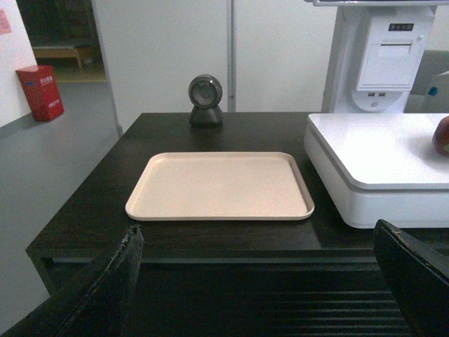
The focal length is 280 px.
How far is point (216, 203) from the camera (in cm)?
47.9
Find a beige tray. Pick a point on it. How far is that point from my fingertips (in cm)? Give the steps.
Where the fingertips would meet: pixel (255, 238), depth: about 10.0 cm
Beige tray: pixel (184, 185), depth: about 53.2 cm
Forward = object depth - fingertip depth = 53.2 - 10.0 = 43.2 cm
Right of the fingertips: about -9.7 cm
Down from the fingertips: about -0.1 cm
Total distance = sqrt(forward^2 + right^2 + down^2) = sqrt(43.2^2 + (-9.7)^2 + (-0.1)^2) = 44.3 cm
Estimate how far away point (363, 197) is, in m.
0.376
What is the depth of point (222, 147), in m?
0.674
